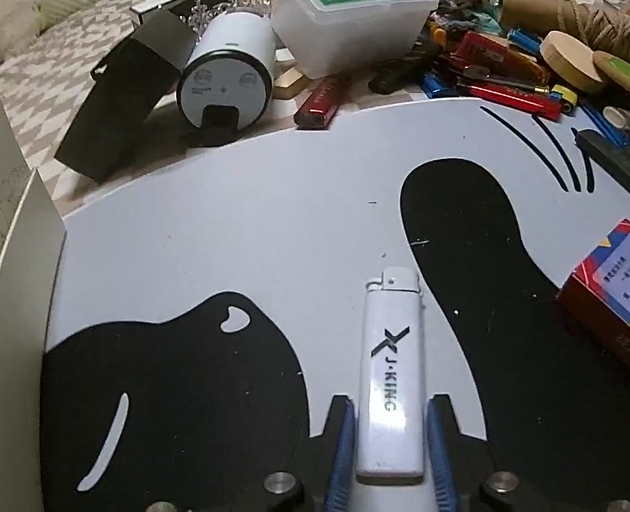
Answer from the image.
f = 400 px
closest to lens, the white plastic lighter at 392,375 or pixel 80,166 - The white plastic lighter at 392,375.
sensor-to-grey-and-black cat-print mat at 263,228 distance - 18.7 centimeters.
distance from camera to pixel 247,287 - 16.6 centimeters.
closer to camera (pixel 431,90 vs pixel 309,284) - Pixel 309,284.
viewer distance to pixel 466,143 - 21.4 centimeters.
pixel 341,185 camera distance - 20.0 centimeters.
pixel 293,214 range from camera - 19.0 centimeters.
